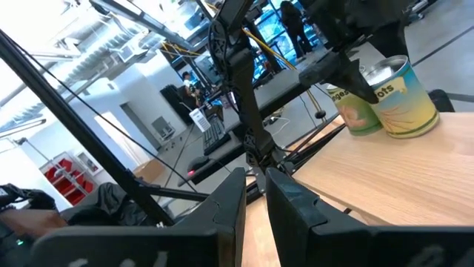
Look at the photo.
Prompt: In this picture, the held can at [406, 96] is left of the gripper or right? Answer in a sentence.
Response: From the hand's current position, the held can at [406, 96] is to the right.

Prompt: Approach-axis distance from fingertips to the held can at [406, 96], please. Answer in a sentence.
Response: Counting only the direction the gripper points, the held can at [406, 96] is ahead of the jaw tips by 0.218 meters.

